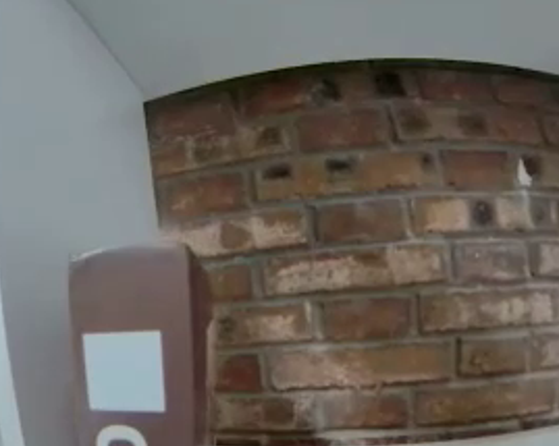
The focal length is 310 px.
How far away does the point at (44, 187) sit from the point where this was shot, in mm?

137 mm

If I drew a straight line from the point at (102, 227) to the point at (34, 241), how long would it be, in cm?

7.7 cm

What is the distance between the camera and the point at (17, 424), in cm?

7.8 cm

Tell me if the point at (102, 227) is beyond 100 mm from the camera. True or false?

True

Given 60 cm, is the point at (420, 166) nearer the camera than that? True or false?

True

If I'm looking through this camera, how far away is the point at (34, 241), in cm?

11.9 cm

